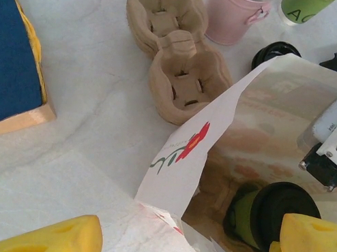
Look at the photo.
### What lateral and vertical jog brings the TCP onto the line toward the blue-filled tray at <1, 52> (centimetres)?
24.2 centimetres left and 1.0 centimetres up

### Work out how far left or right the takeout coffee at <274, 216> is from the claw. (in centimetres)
9.2 centimetres right

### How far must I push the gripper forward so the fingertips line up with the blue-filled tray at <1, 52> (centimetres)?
About 28.2 centimetres

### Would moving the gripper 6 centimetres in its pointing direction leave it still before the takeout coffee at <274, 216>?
Yes

